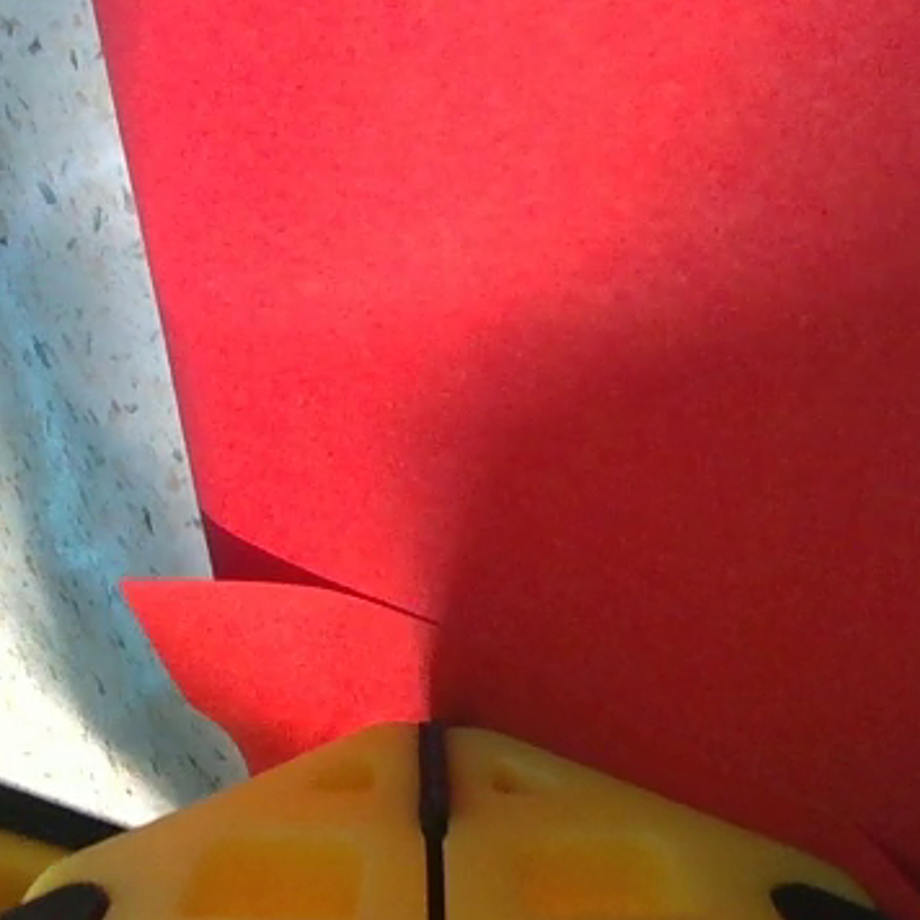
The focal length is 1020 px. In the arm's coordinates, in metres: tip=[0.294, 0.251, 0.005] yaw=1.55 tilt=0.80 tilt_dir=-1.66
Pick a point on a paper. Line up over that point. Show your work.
Paper: pixel (704, 158)
Going straight down, the gripper lands at: (457, 762)
Offset right in the picture ~ 0.021 m
Offset up in the picture ~ 0.058 m
Picture right, in the arm's axes = (cos(yaw), sin(yaw)) = (cos(1.55), sin(1.55)) = (0.021, 1.000)
Picture up, in the arm's axes = (-sin(yaw), cos(yaw)) = (-1.000, 0.021)
Move = offset right * picture right + offset up * picture up = 0.021 * (0.021, 1.000) + 0.058 * (-1.000, 0.021) = (-0.058, 0.022) m
New position = tip + move = (0.294, 0.251) + (-0.058, 0.022) = (0.236, 0.273) m
Length of the move = sqrt((-0.058)**2 + 0.022**2) = 0.062 m
Lined up before moving (within 0.02 m)? 0.062 >= 0.02, so no
